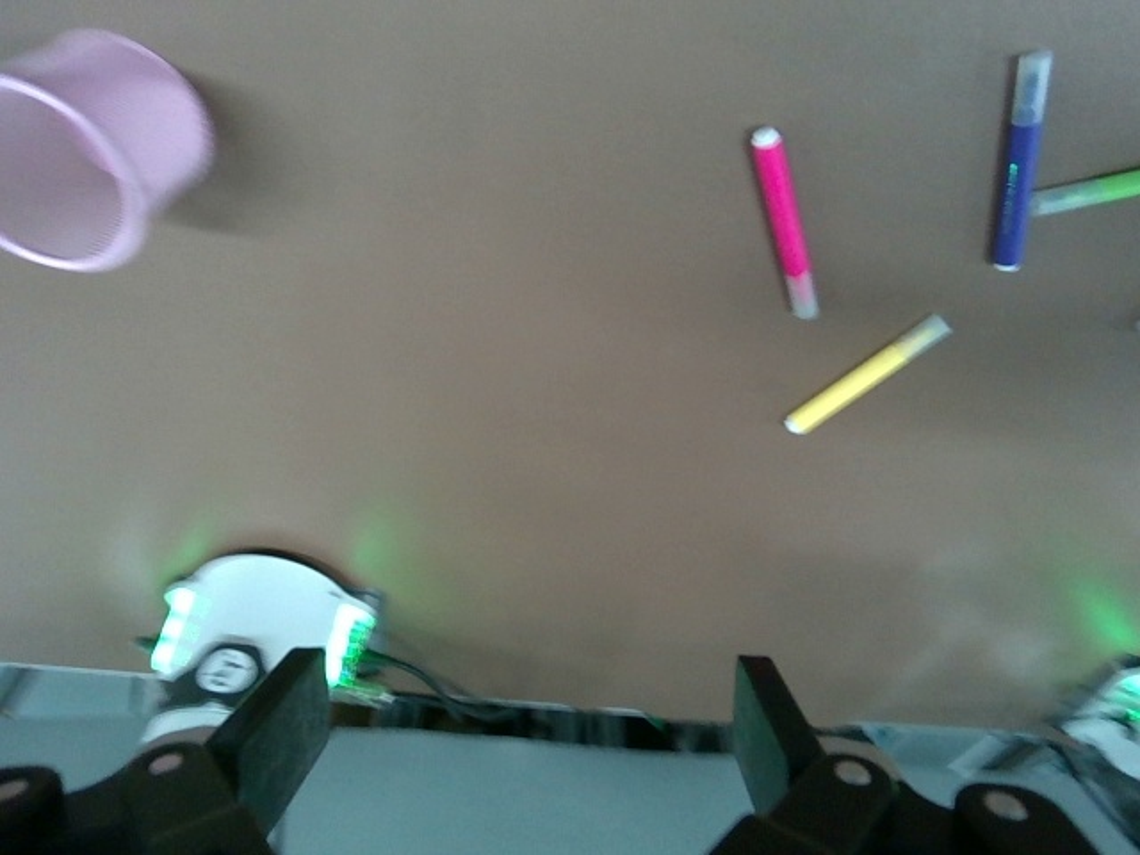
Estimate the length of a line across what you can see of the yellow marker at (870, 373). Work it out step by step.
Real size ≈ 13.3 cm
Endpoints: (789, 430), (945, 321)
Size in pixels = √((945 - 789)² + (430 - 321)²) = 190 px
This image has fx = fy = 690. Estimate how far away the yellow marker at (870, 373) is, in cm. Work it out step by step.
Depth = focal length × real size / size in pixels = 690 × 13.3 / 190 = 48.3 cm
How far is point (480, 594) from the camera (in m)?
0.688
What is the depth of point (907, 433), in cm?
55.5
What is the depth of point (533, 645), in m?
0.750
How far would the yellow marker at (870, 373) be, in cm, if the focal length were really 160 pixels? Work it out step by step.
Depth = focal length × real size / size in pixels = 160 × 13.3 / 190 = 11.2 cm
